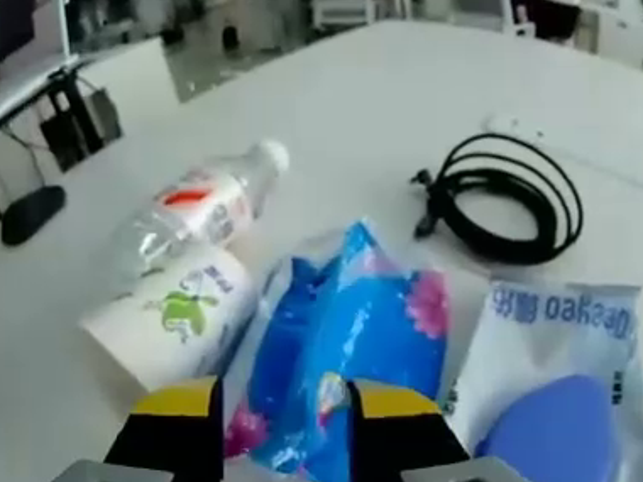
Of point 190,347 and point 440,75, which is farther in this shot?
point 440,75

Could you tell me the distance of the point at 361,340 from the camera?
152 millimetres

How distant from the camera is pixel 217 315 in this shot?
15.4cm

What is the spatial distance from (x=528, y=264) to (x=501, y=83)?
0.35 metres

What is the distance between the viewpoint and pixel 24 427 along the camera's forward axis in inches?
5.68

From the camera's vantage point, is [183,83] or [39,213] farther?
[183,83]

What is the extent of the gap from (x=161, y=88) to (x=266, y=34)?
210.9 cm

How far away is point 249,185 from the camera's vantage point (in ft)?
0.80

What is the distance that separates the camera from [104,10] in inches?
132.61

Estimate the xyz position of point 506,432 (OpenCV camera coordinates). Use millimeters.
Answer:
(80, 81, 122)

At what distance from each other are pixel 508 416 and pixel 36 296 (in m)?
0.34

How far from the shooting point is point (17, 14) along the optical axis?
369mm

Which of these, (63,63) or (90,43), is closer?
(63,63)

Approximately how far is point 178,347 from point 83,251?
0.20m

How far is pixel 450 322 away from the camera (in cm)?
18.4

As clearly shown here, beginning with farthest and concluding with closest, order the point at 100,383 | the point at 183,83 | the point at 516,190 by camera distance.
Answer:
the point at 183,83
the point at 516,190
the point at 100,383

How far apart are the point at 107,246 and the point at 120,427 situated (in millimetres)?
170

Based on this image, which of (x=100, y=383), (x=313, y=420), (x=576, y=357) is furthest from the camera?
(x=100, y=383)

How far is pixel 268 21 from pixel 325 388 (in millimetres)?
3819

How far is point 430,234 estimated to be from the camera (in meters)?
0.23

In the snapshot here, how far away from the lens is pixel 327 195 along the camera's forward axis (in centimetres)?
28.1

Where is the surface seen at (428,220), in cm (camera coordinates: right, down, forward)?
(7.3, -1.3, 23.6)

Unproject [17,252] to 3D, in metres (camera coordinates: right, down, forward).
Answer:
(-0.320, 0.016, 0.281)
